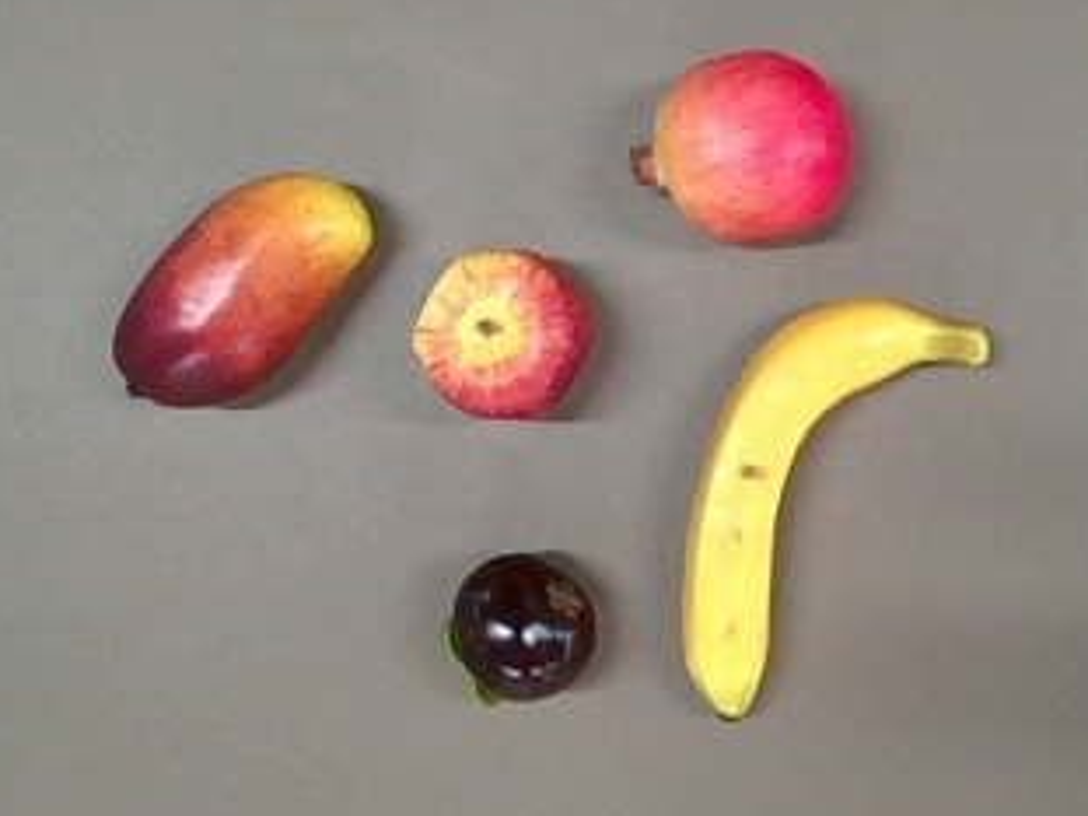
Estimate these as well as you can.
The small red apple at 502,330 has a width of 6.5 centimetres.
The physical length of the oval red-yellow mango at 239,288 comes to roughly 11.7 centimetres.
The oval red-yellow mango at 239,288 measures 6.3 centimetres across.
